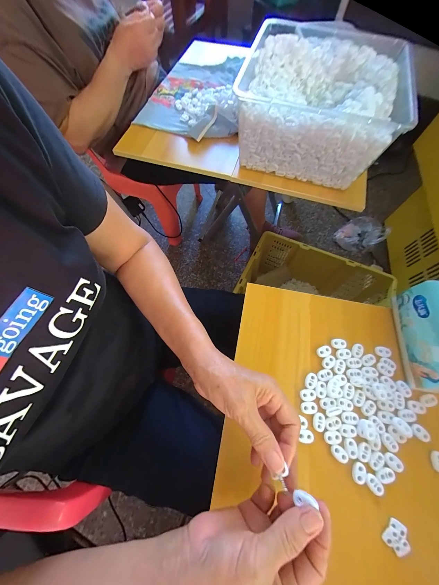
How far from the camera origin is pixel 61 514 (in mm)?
288

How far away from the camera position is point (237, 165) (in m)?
0.481

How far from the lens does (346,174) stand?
421 millimetres

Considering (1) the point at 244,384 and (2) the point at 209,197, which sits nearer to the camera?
(1) the point at 244,384

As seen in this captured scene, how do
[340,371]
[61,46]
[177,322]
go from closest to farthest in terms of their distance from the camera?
[177,322] → [340,371] → [61,46]

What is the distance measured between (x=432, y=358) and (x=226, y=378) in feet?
0.915

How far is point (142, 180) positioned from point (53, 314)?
27.51 inches

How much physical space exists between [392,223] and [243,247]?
28.88 inches

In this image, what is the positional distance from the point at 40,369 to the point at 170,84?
2.569 ft

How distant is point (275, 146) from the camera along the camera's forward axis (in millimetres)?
403

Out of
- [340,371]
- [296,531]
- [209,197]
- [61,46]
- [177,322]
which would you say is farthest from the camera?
[209,197]

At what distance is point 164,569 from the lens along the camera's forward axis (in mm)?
171

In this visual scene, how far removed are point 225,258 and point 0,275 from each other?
2.920ft

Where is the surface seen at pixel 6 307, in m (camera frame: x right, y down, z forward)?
(-0.161, 0.012, 0.156)

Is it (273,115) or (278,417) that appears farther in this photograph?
(273,115)

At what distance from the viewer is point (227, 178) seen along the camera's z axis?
47.7 centimetres

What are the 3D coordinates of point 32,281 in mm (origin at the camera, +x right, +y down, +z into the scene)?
(-147, -9, 163)

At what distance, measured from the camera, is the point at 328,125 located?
348mm

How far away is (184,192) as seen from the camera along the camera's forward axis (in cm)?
115.0

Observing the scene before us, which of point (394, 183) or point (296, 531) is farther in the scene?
point (394, 183)

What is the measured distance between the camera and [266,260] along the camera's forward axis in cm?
88.8

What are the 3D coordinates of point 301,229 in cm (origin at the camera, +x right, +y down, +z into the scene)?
(42.0, -32.4, 105.9)

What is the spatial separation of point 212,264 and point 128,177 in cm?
47.0
